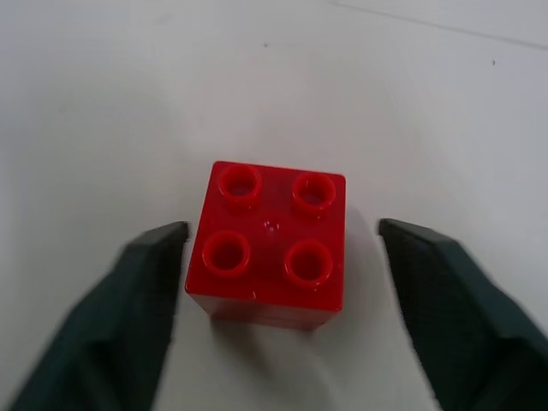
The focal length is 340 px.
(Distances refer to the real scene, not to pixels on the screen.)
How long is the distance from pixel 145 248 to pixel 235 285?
22 millimetres

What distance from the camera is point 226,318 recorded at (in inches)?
3.83

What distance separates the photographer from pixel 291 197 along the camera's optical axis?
8.4cm

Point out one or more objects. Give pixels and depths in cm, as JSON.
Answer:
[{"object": "red cube", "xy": [270, 244], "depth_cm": 8.0}]

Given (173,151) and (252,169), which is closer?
(252,169)

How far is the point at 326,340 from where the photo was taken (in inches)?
3.89

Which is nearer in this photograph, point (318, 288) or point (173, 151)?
point (318, 288)

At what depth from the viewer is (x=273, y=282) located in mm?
78

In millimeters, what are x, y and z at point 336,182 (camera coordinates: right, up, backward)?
(18, 5, -88)

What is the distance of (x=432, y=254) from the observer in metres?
0.074

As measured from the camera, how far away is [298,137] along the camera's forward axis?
0.133m

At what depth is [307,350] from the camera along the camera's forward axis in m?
0.098

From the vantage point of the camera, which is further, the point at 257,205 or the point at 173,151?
the point at 173,151

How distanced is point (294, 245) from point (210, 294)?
0.86 inches

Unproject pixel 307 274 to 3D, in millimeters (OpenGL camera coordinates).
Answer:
(9, -17, -81)

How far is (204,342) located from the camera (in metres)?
0.099

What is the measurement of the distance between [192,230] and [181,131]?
4.4 centimetres

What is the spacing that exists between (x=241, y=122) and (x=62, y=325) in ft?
0.318
